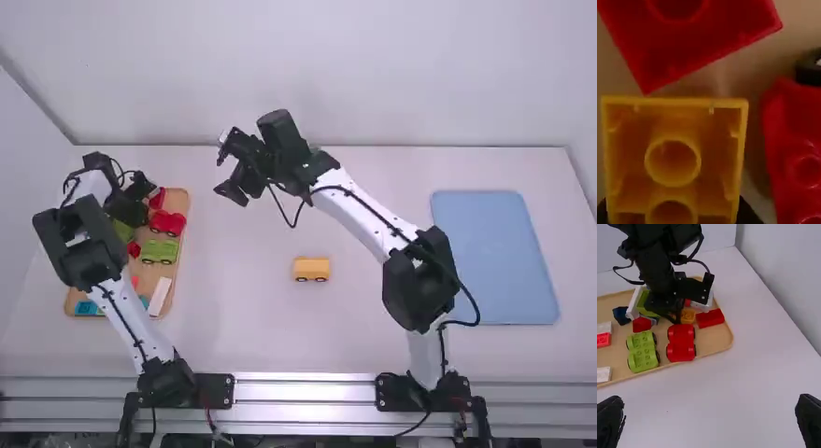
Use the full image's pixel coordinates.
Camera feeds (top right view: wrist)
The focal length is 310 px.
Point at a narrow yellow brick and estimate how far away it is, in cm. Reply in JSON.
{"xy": [671, 160], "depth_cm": 7.4}
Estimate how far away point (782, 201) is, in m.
0.077
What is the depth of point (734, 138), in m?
0.069
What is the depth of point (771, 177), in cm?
7.7
